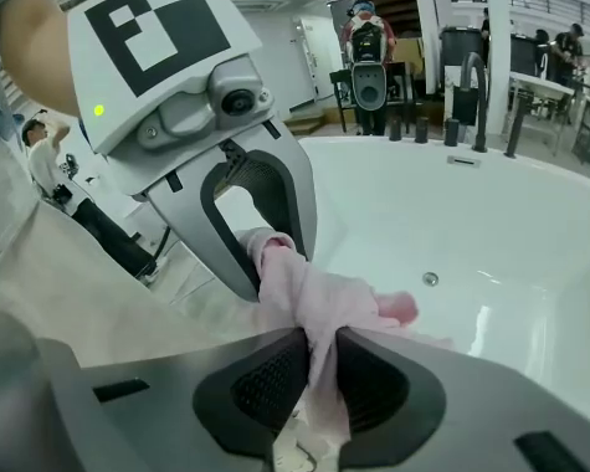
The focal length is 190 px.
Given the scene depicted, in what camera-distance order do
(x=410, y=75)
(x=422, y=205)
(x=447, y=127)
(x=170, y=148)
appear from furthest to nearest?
(x=410, y=75) > (x=422, y=205) > (x=447, y=127) > (x=170, y=148)

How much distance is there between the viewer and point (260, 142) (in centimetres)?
12.3

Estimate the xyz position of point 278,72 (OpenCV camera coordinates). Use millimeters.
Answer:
(-473, -3566, 3341)

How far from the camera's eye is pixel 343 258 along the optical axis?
0.919 meters

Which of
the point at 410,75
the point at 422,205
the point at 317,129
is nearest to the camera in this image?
the point at 422,205

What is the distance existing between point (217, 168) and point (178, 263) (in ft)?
5.563

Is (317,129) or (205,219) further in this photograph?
(317,129)

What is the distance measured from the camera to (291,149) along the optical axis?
134 millimetres

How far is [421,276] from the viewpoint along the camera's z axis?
67.9 cm

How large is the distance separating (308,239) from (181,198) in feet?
0.299

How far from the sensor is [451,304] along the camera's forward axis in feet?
1.801

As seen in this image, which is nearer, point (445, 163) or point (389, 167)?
point (445, 163)

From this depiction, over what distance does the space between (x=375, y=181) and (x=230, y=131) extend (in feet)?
2.450

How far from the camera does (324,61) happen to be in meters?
3.296

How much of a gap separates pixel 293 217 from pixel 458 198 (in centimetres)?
70.2

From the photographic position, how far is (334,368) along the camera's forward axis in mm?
93

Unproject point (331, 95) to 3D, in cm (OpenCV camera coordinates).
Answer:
(75.6, -336.4, 374.0)

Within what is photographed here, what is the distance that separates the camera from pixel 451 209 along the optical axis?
21.53 inches

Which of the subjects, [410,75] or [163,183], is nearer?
[163,183]

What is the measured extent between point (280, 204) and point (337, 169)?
76.4 cm

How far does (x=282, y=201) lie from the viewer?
0.151m

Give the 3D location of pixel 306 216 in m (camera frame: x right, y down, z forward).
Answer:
(0.008, -0.015, 0.143)

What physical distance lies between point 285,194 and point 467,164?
679 millimetres
